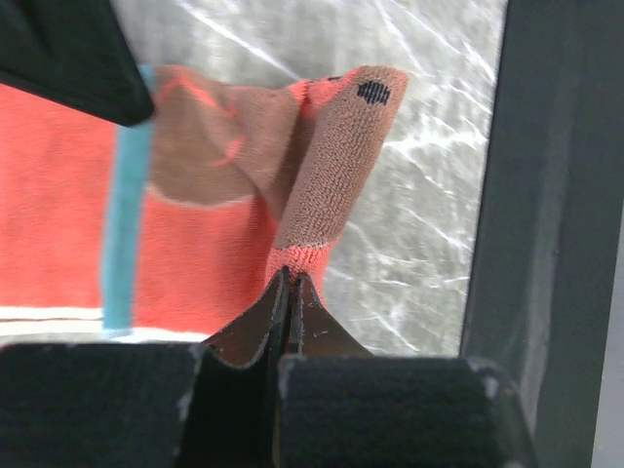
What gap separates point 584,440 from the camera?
27.4cm

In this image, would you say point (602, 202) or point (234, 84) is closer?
point (234, 84)

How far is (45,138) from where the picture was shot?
7.02 inches

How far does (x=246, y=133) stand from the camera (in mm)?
181

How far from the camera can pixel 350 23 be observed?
8.66 inches

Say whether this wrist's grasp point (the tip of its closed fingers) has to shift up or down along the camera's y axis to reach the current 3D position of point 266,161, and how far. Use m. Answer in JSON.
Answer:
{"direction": "up", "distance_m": 0.053}

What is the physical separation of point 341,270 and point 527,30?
7.97 inches

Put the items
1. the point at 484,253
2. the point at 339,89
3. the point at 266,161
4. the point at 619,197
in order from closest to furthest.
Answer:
the point at 339,89 < the point at 266,161 < the point at 484,253 < the point at 619,197

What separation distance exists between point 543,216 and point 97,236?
0.899 feet

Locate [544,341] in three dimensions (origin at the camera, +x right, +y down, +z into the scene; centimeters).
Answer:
(16.1, 7.3, 26.1)

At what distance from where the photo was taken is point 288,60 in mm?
212

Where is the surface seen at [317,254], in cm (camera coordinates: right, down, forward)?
(0.3, 0.7, 14.4)

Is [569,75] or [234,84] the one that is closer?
[234,84]

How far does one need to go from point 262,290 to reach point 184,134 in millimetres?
84

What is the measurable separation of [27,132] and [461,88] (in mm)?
241

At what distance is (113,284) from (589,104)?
1.056 ft

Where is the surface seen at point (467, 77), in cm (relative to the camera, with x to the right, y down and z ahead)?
(10.0, -10.1, 24.1)

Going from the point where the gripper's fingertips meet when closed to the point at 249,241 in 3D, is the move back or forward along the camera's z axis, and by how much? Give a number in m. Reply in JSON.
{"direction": "forward", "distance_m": 0.039}

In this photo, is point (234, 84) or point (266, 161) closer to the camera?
point (266, 161)

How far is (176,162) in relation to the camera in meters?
0.18

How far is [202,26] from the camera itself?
0.20 meters

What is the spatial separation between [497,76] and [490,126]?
3.3 centimetres

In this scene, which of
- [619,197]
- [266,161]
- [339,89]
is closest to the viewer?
[339,89]

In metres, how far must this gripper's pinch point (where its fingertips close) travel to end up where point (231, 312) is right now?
0.06

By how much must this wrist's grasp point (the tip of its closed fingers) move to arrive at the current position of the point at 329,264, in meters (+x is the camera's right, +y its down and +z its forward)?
(0.017, -0.001, 0.074)

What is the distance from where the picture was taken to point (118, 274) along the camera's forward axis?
0.19m

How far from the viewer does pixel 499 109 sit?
0.25 m
